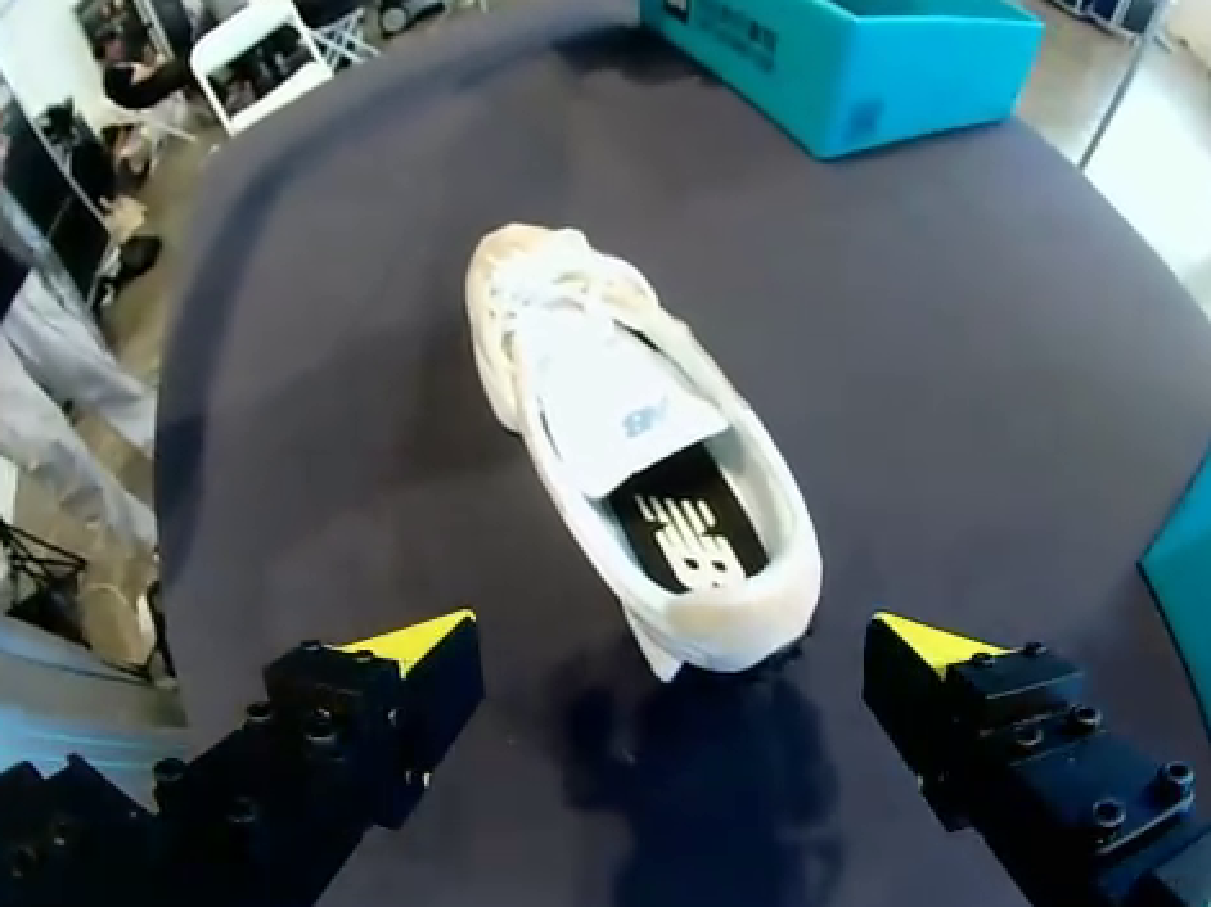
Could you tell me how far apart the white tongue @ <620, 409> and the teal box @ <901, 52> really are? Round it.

38 centimetres

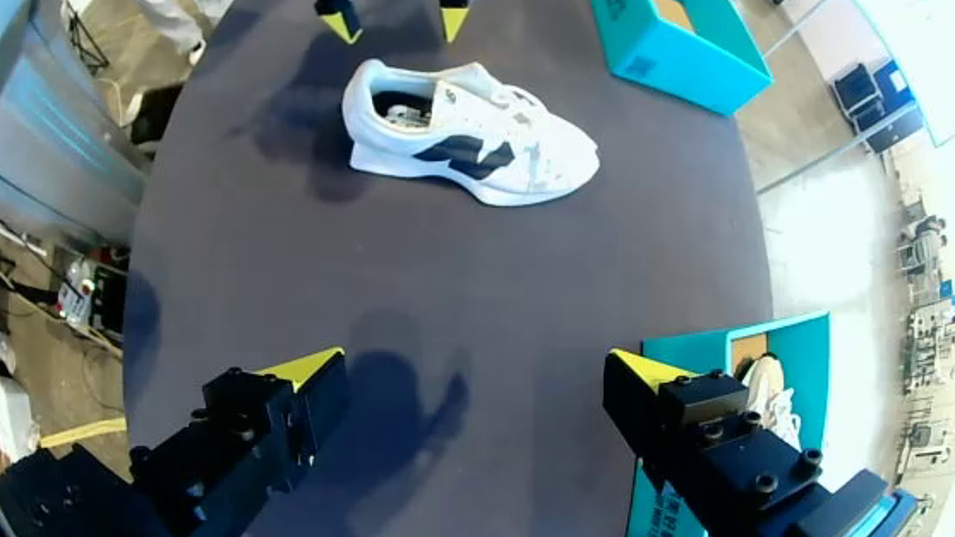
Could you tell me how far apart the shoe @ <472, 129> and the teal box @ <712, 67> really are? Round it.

45 centimetres

